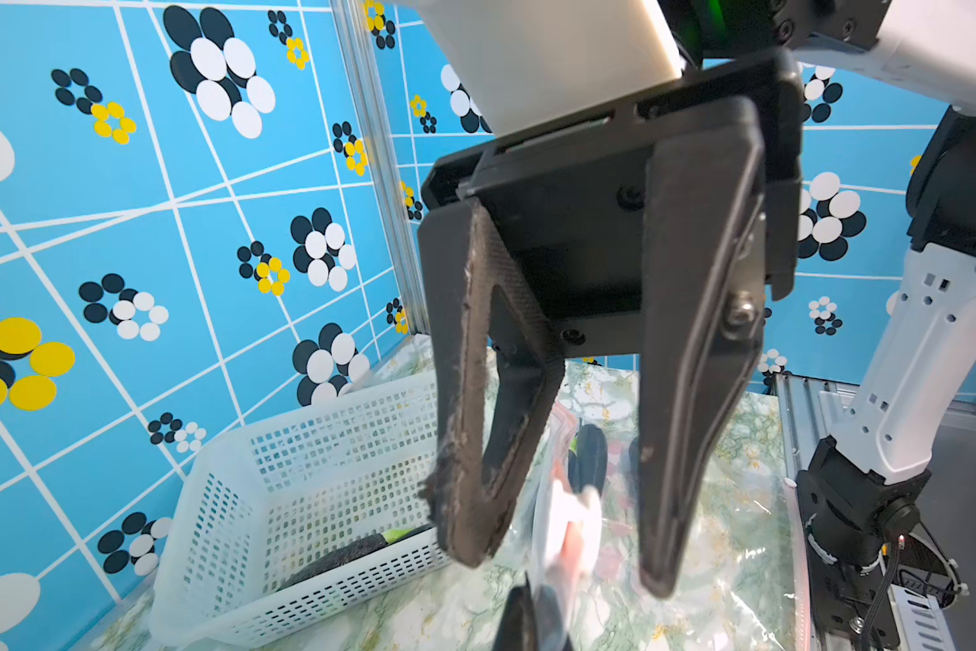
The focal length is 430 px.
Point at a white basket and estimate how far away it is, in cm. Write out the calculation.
Location: (313, 510)
Opposite edges: (267, 419), (329, 615)
Size in pixels = √((329 - 267)² + (615 - 419)²) = 206 px
Physical size ≈ 25.4 cm
Distance = focal length · physical size / size in pixels = 430 · 25.4 / 206 = 53.0 cm
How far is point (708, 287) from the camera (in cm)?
8.2
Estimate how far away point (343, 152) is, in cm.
76.1
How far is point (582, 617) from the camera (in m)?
0.46
